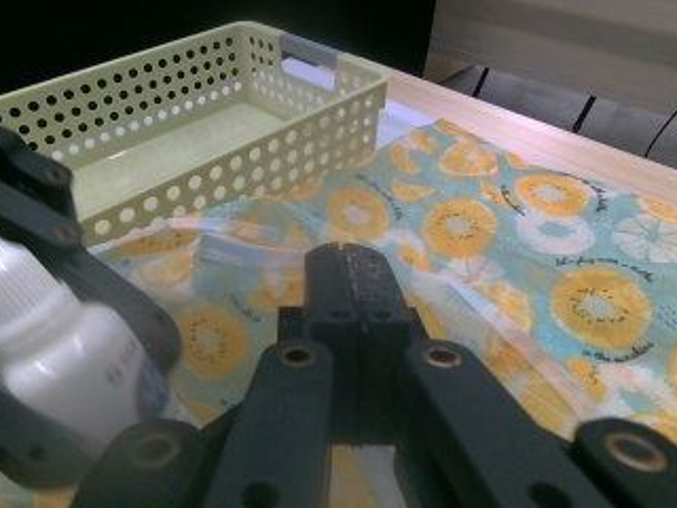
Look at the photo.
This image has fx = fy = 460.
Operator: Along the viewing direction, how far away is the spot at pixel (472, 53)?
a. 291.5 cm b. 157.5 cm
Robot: b.
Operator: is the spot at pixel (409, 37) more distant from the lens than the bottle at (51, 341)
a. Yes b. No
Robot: a.
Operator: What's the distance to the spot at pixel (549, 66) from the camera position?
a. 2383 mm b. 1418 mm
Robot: b.
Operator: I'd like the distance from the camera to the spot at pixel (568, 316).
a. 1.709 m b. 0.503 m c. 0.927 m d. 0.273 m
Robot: d.
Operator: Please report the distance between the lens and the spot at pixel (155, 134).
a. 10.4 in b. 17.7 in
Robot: b.
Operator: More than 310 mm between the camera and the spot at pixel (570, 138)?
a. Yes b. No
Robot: a.
